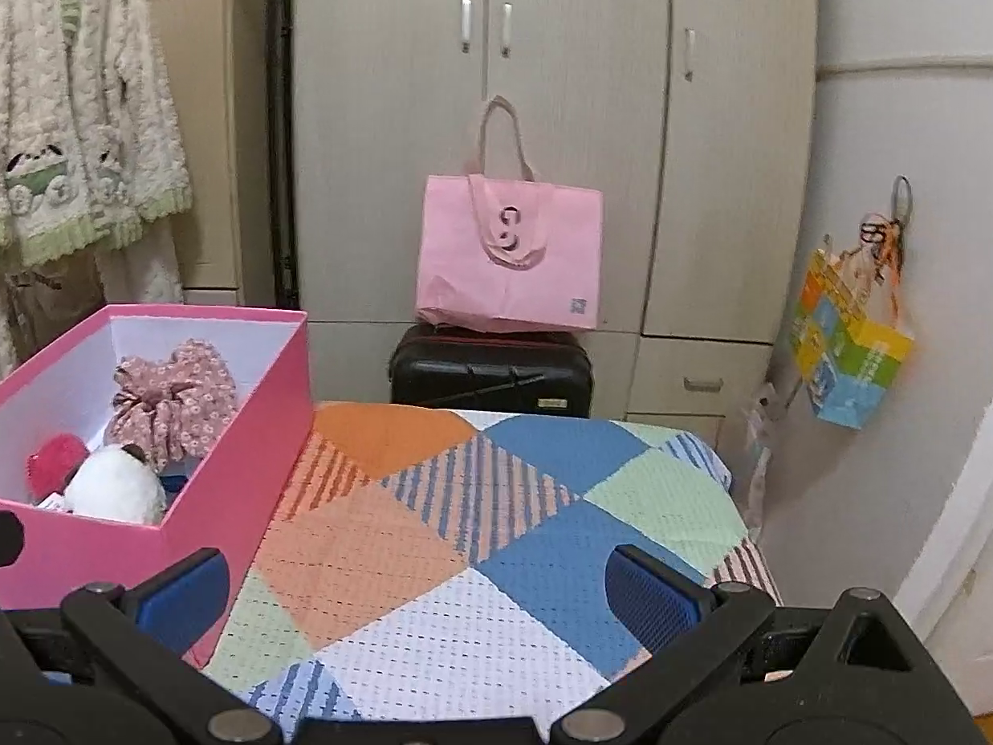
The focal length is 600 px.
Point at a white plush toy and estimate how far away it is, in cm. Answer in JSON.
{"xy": [111, 485], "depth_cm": 34.2}
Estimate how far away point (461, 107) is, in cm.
98.6
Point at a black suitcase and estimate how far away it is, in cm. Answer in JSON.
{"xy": [437, 365], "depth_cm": 101.5}
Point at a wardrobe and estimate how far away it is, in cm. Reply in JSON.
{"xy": [637, 6], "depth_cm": 86.3}
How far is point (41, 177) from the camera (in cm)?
77.3
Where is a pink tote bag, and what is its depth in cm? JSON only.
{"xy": [508, 256], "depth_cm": 100.0}
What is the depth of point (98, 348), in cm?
49.8
